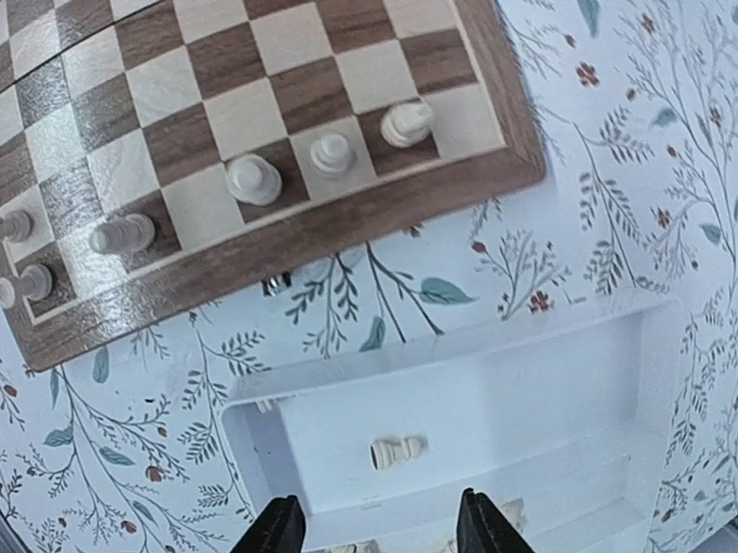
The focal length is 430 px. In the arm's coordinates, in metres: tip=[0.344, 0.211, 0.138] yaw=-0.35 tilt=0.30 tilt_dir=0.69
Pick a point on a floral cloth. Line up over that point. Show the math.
Floral cloth: pixel (103, 461)
Spot straight below the gripper: (341, 370)
Offset right in the image ≈ -0.151 m
Offset up in the image ≈ -0.068 m
Image right, in the arm's axes = (cos(yaw), sin(yaw)) = (cos(-0.35), sin(-0.35)) = (0.939, -0.343)
Image up, in the arm's axes = (-sin(yaw), cos(yaw)) = (0.343, 0.939)
Move = offset right * image right + offset up * image up = -0.151 * (0.939, -0.343) + (-0.068) * (0.343, 0.939) = (-0.165, -0.012) m
Goal = tip + move = (0.344, 0.211) + (-0.165, -0.012) = (0.179, 0.199) m
Distance to move = sqrt((-0.165)^2 + (-0.012)^2) = 0.165 m
Lined up before moving (within 0.02 m)? 0.165 >= 0.02, so no
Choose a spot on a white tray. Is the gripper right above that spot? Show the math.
White tray: pixel (541, 408)
Spot straight below the gripper: (341, 370)
Offset right in the image ≈ 0.124 m
Offset up in the image ≈ -0.048 m
Image right, in the arm's axes = (cos(yaw), sin(yaw)) = (cos(-0.35), sin(-0.35)) = (0.939, -0.343)
Image up, in the arm's axes = (-sin(yaw), cos(yaw)) = (0.343, 0.939)
Move = offset right * image right + offset up * image up = 0.124 * (0.939, -0.343) + (-0.048) * (0.343, 0.939) = (0.100, -0.088) m
Goal = tip + move = (0.344, 0.211) + (0.100, -0.088) = (0.444, 0.123) m
Distance to move = sqrt(0.100^2 + (-0.088)^2) = 0.133 m
Lined up (within 0.02 m)? 0.133 >= 0.02, so no
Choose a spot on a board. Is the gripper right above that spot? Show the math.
Board: pixel (134, 112)
Spot straight below the gripper: (341, 370)
Offset right in the image ≈ -0.091 m
Offset up in the image ≈ 0.122 m
Image right, in the arm's axes = (cos(yaw), sin(yaw)) = (cos(-0.35), sin(-0.35)) = (0.939, -0.343)
Image up, in the arm's axes = (-sin(yaw), cos(yaw)) = (0.343, 0.939)
Move = offset right * image right + offset up * image up = -0.091 * (0.939, -0.343) + 0.122 * (0.343, 0.939) = (-0.044, 0.146) m
Goal = tip + move = (0.344, 0.211) + (-0.044, 0.146) = (0.300, 0.357) m
Distance to move = sqrt((-0.044)^2 + 0.146^2) = 0.152 m
Lined up (within 0.02 m)? 0.152 >= 0.02, so no
